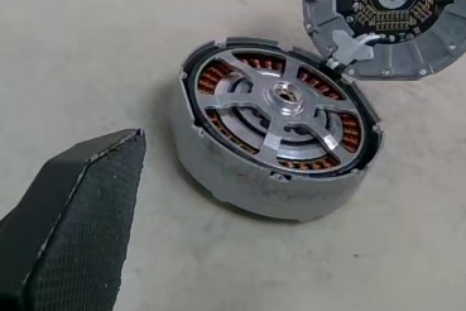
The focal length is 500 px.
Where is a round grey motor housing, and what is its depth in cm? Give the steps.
Location: (278, 135)
Edge pixels: (172, 99), (371, 160)
Size in the image = √((371 − 172)² + (160 − 99)²) = 208 px
Physical size ≈ 9.1 cm
Distance from the camera = focal length × physical size / size in the image = 500 × 9.1 / 208 = 21.9 cm
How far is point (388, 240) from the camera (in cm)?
21.9
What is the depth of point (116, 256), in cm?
8.7
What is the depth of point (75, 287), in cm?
6.8
